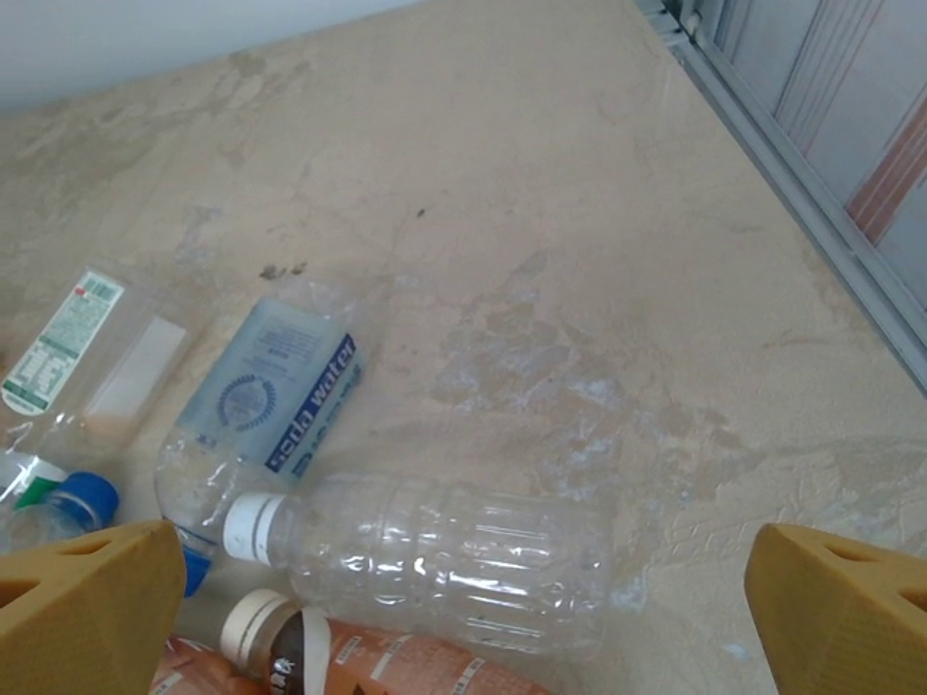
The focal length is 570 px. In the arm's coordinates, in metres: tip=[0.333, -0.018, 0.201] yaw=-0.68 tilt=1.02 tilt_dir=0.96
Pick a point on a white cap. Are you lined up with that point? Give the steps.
White cap: at (246, 535)
Where the gripper would land if it went straight down: (509, 627)
Offset right in the picture ~ -0.113 m
Offset up in the picture ~ 0.038 m
Picture right, in the arm's axes = (cos(yaw), sin(yaw)) = (cos(-0.68), sin(-0.68)) = (0.778, -0.629)
Picture up, in the arm's axes = (-sin(yaw), cos(yaw)) = (0.629, 0.778)
Move = offset right * picture right + offset up * picture up = -0.113 * (0.778, -0.629) + 0.038 * (0.629, 0.778) = (-0.064, 0.101) m
Target = tip + move = (0.333, -0.018) + (-0.064, 0.101) = (0.269, 0.083) m
Distance to move = sqrt((-0.064)**2 + 0.101**2) = 0.120 m
Lined up (within 0.02 m)? 0.120 >= 0.02, so no
